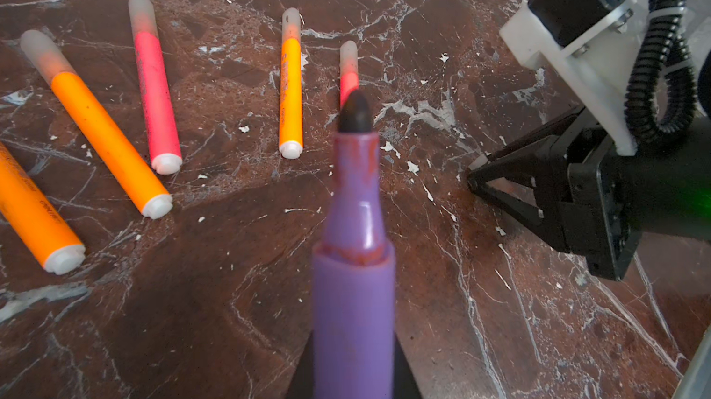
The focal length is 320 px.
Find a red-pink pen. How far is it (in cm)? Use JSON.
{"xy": [165, 154], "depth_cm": 17.6}
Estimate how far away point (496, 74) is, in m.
0.344
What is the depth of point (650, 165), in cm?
15.4
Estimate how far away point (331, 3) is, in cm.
31.2
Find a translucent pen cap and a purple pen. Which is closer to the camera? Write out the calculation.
Translucent pen cap: at (44, 53), depth: about 18.3 cm
Purple pen: at (352, 251), depth: about 5.2 cm
Compare the depths: 5.2 < 18.3
Closer: purple pen
